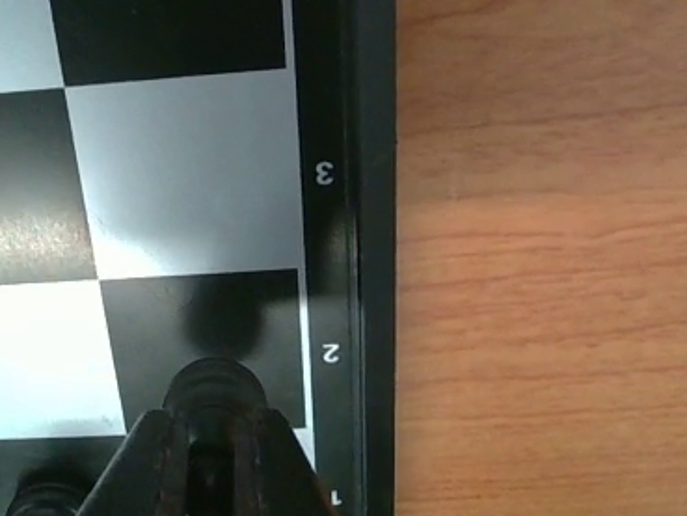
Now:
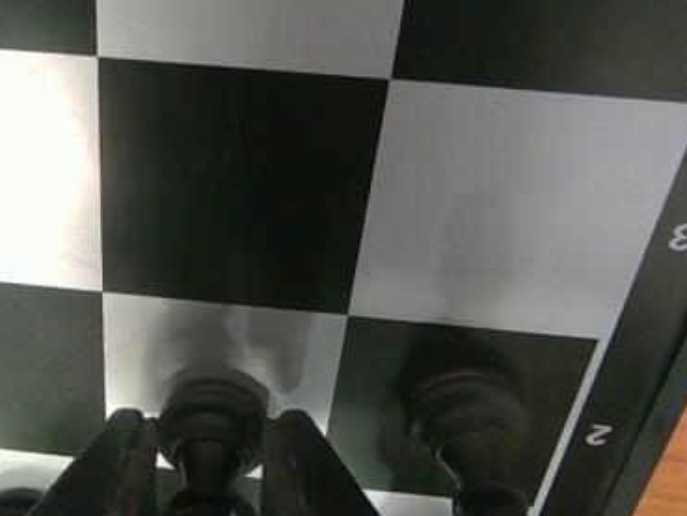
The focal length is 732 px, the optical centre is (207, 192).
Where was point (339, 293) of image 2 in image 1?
[86, 262]
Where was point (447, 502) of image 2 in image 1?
hidden
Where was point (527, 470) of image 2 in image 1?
[289, 394]
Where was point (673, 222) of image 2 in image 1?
[312, 162]
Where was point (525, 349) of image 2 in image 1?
[244, 286]
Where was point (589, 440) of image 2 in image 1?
[326, 359]
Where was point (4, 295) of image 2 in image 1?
out of view
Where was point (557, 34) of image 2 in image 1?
[170, 34]
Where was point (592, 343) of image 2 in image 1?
[294, 273]
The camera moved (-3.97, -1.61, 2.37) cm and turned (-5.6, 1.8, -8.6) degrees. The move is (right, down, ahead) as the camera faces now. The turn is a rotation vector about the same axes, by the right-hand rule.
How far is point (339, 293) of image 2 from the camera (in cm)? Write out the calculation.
Same point in image 1: (86, 262)
Lens distortion: small
Corrected for the turn = (86, 262) rotated by (5.6, -1.8, 8.6) degrees = (59, 170)
Disparity in x = 59 − 339 = -280 px
Pixels from centre = 59 − 207 = -148 px
Depth = (focal length × move right − pixels from centre × move ahead) / disparity = (732 × (-3.97) − (-148) × 2.37) / (-280) = (-2906.04 − (-350.76)) / (-280) = -2555.28 / (-280) = 9.1 cm
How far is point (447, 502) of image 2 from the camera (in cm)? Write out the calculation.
Same point in image 1: hidden, so can't triangulate
Depth by eye ≈ 10.7 cm
